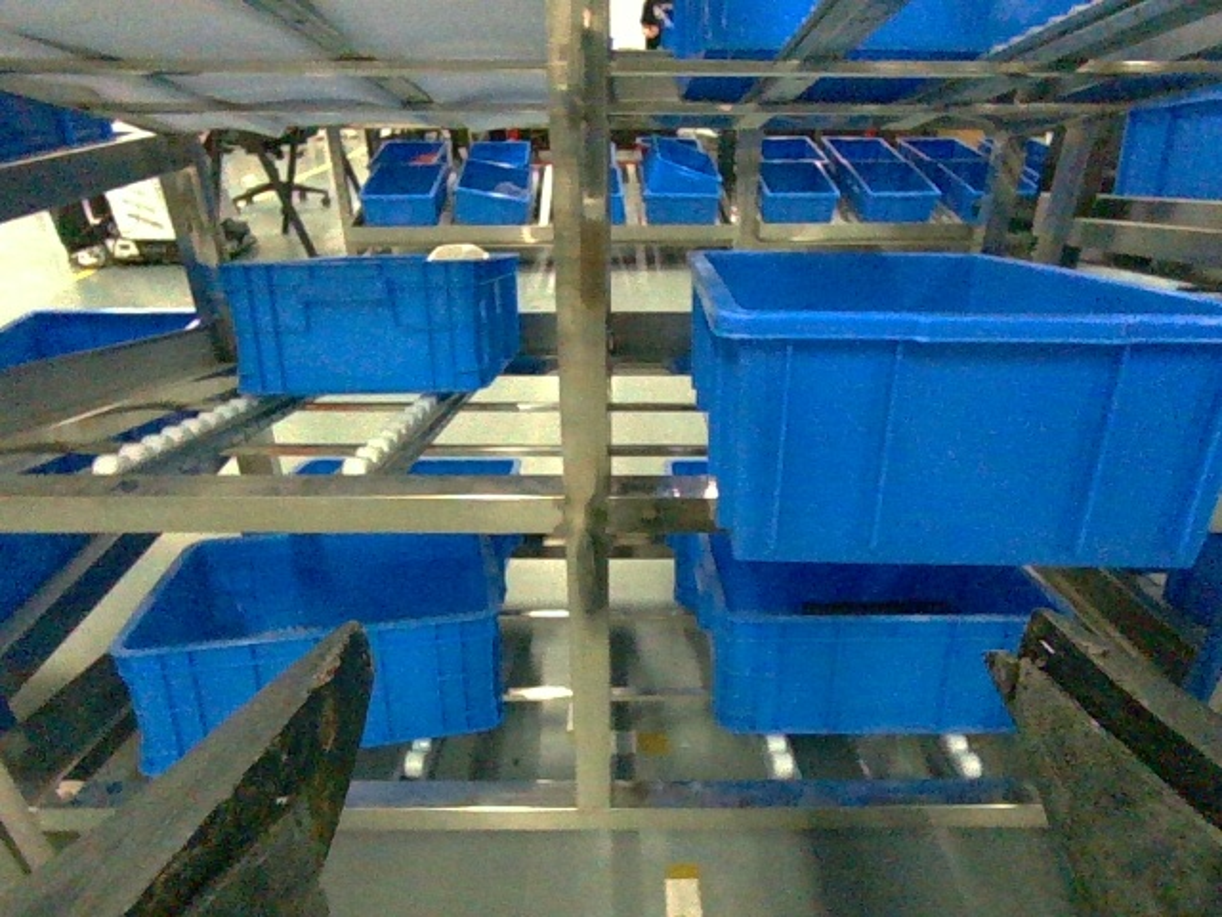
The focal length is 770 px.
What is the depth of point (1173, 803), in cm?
7.5
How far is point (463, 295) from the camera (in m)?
0.93
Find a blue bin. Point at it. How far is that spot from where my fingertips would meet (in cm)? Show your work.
Where the fingertips would meet: at (698, 651), depth ~ 10.0 cm
Blue bin: at (379, 323), depth ~ 93.0 cm
Ahead = object depth - fingertip depth = 93.0 - 10.0 = 83.0 cm
Right of the fingertips ~ -31.4 cm
Down from the fingertips ~ -20.9 cm
Distance = sqrt(ahead**2 + right**2 + down**2) = sqrt(83.0**2 + (-31.4)**2 + (-20.9)**2) = 91.2 cm
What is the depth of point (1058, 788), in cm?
9.4
